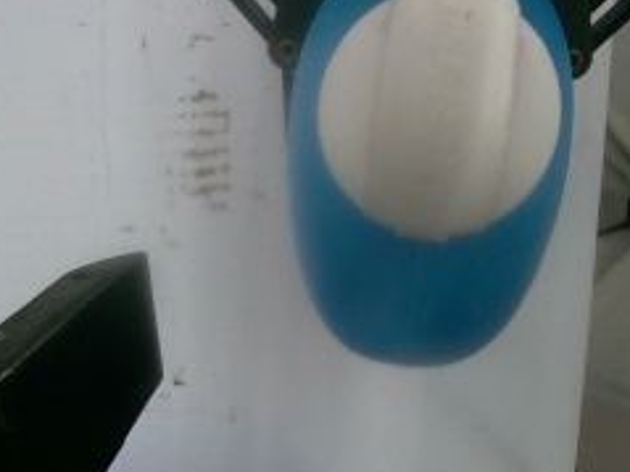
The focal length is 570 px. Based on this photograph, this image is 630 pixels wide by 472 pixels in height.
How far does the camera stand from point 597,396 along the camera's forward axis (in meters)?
0.472

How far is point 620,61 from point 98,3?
0.390 metres

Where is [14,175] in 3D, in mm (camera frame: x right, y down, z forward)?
(-188, -38, 373)

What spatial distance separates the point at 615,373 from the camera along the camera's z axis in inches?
17.97

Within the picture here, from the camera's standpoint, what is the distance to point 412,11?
72 millimetres

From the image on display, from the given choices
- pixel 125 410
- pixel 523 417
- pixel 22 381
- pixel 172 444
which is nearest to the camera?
pixel 22 381

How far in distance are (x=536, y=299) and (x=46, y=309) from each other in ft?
1.025

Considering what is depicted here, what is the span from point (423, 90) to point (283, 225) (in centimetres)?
28.2

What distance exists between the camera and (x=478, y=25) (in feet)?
0.232

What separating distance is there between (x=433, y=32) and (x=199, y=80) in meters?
0.300

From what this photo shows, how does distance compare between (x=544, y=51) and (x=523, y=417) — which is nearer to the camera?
(x=544, y=51)

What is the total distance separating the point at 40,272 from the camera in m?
0.377

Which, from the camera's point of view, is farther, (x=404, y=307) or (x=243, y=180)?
(x=243, y=180)

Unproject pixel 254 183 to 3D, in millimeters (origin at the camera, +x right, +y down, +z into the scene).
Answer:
(-36, -32, 354)

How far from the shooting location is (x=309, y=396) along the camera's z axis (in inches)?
14.31

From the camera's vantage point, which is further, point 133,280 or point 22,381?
point 133,280

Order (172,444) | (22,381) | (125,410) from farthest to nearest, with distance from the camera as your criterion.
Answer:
(172,444), (125,410), (22,381)

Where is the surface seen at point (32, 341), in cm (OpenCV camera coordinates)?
(-3.5, 1.3, 7.2)

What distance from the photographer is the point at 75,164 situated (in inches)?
14.45

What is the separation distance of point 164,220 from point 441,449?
0.227m

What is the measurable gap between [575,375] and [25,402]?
0.343m

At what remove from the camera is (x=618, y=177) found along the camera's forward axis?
509mm

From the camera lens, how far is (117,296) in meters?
0.090
